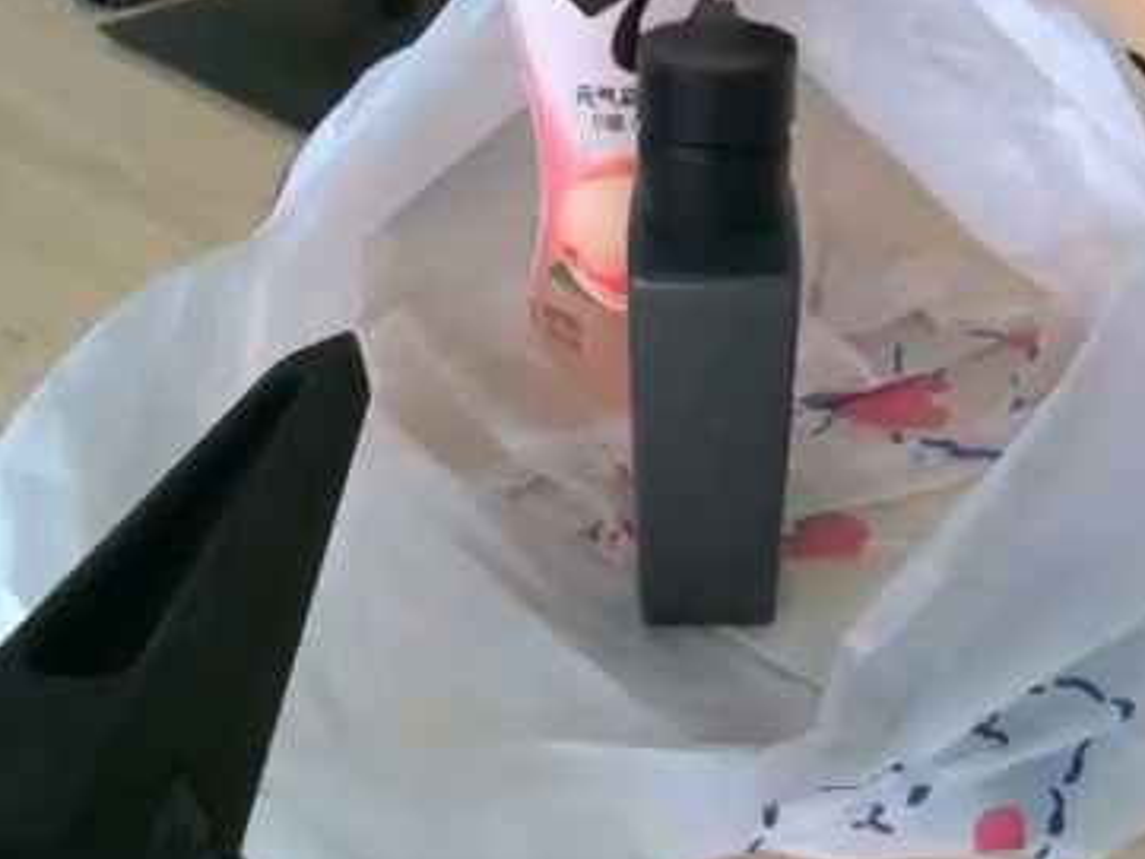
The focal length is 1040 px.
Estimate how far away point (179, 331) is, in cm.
23.9
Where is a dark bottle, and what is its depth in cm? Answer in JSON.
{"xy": [715, 293], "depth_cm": 19.5}
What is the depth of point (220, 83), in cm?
50.2
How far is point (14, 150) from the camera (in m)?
0.45
